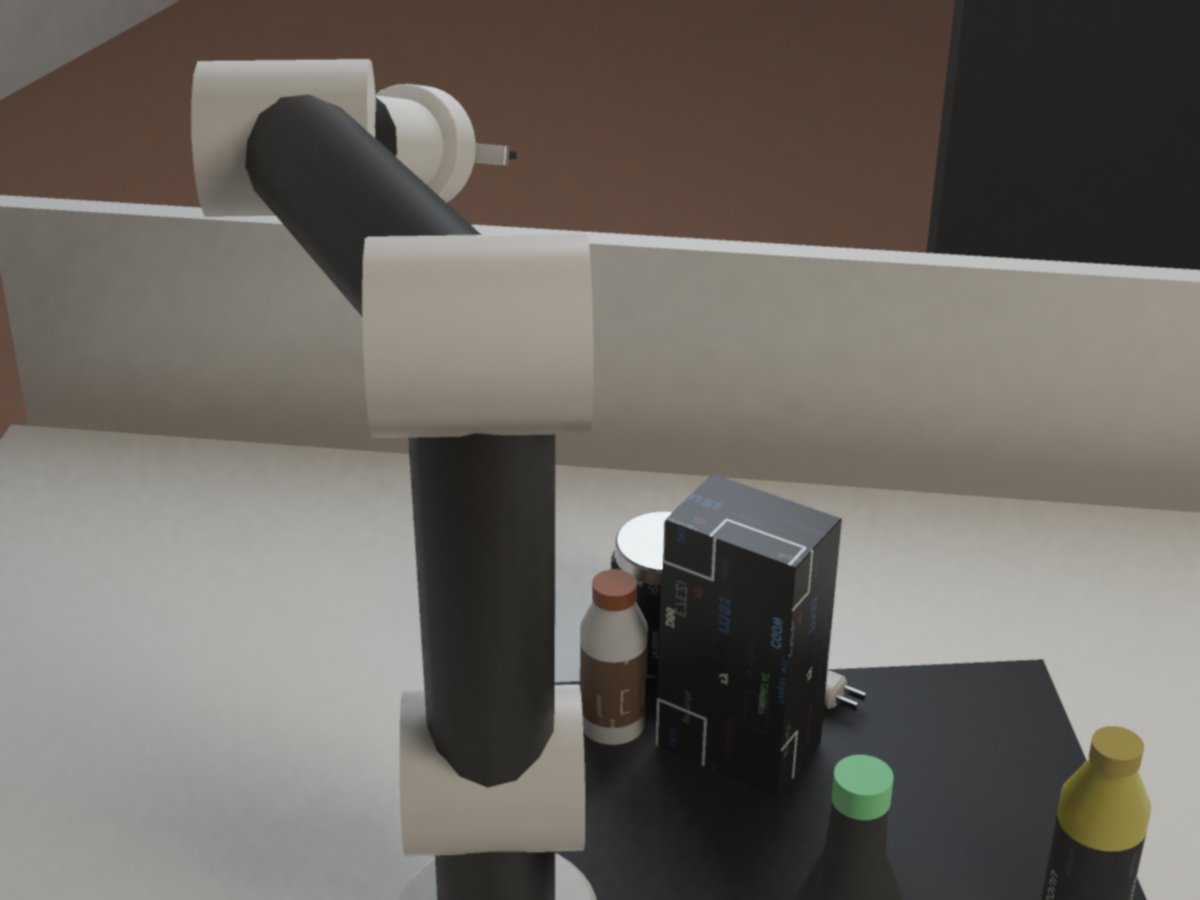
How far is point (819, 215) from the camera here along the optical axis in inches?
157.43

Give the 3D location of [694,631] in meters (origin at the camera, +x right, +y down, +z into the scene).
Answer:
(0.062, 0.119, 1.273)

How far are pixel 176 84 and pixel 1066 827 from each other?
3.787 meters

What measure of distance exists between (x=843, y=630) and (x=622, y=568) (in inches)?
7.63

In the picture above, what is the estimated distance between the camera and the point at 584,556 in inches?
60.34

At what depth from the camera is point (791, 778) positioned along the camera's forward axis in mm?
1317

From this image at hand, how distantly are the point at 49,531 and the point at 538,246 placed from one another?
809 millimetres

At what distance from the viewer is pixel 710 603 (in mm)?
1253

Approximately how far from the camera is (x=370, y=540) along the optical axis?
1548mm

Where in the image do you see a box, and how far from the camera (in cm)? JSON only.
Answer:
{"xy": [745, 631], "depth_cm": 124.8}

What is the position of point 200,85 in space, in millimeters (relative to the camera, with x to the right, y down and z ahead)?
(-233, -213, 1130)

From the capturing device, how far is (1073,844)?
3.771 ft

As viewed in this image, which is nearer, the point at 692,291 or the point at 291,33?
the point at 692,291

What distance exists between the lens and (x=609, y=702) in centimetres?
132.7

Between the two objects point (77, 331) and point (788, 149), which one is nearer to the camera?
point (77, 331)

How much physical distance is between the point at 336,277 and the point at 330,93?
188mm

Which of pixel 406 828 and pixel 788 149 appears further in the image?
pixel 788 149

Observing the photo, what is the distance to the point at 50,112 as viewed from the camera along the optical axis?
4405 mm
